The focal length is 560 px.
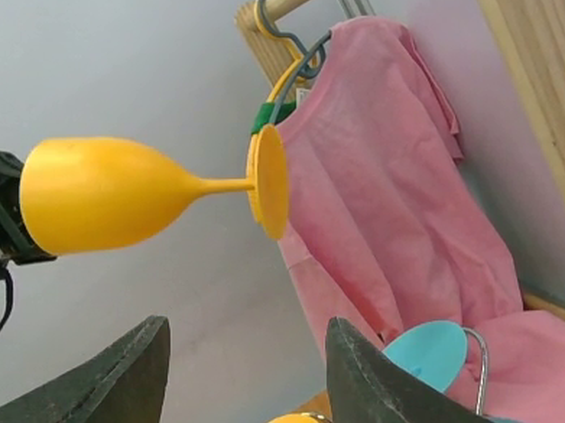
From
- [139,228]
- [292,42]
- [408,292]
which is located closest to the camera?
[139,228]

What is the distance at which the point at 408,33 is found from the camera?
81.9 cm

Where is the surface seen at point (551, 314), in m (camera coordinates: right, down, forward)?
(0.357, 0.137, 0.742)

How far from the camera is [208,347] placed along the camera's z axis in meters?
0.96

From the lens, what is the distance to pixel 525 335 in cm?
73.2

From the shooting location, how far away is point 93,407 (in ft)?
0.27

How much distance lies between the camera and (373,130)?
0.77m

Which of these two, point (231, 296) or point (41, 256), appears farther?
point (231, 296)

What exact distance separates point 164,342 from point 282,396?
0.93 metres

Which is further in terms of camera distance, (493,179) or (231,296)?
(231,296)

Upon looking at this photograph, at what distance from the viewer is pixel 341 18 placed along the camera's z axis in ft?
2.99

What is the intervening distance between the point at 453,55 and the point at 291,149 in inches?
10.77

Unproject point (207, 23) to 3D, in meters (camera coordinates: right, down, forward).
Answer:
(-0.113, -0.280, 0.863)

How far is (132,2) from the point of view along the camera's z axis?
831 mm

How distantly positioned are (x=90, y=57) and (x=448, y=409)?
0.84m

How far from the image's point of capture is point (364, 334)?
66.5cm

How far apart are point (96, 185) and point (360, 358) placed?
0.989ft

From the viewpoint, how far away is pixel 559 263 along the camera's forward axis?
0.80 meters

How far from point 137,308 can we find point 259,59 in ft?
1.45

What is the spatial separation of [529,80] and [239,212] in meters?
0.65

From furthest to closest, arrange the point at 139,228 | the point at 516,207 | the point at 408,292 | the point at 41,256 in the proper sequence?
the point at 516,207 → the point at 408,292 → the point at 41,256 → the point at 139,228

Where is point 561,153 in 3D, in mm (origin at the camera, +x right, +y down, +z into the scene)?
(161, -33, 330)
